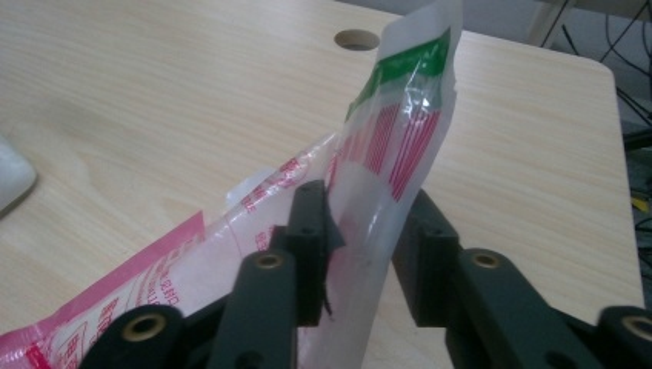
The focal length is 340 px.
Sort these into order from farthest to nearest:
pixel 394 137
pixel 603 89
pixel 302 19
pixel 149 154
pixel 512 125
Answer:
pixel 302 19 > pixel 603 89 > pixel 512 125 > pixel 149 154 > pixel 394 137

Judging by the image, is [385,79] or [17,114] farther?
[17,114]

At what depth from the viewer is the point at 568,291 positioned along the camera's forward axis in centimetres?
17.9

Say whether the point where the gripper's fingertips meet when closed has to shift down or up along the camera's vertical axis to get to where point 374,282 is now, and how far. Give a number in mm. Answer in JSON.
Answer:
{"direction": "down", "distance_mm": 18}

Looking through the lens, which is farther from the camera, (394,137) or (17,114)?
(17,114)

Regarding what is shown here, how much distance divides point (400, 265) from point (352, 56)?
28.8 cm

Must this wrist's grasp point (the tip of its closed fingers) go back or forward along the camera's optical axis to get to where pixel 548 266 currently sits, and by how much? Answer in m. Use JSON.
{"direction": "forward", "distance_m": 0.075}

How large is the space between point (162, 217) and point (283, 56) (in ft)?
0.663

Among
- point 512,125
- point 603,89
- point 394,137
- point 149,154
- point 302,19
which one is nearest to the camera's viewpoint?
point 394,137

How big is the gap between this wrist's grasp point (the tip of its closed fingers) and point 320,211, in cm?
2.7

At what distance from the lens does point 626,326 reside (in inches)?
2.14

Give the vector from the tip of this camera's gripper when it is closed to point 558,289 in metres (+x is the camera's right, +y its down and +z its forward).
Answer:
(0.118, 0.051, 0.067)

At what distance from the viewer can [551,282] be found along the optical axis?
0.598 feet

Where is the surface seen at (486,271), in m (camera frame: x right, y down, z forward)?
(0.031, 0.017, 0.064)

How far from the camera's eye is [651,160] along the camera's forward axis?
1.045 m

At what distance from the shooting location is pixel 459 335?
0.221 ft

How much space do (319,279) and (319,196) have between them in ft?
0.096

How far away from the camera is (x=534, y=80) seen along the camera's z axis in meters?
0.306

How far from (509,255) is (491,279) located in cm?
15.2

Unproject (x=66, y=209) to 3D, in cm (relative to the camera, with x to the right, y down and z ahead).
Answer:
(-16.2, 1.6, 20.8)

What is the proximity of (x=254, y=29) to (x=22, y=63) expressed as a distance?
0.221 meters

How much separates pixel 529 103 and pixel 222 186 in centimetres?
26.1

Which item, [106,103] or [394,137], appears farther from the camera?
[106,103]

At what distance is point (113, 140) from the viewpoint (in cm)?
24.9

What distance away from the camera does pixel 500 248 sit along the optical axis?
19.5 cm

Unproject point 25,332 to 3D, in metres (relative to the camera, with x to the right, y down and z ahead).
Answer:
(-0.142, 0.071, 0.158)

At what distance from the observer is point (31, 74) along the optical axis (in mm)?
302
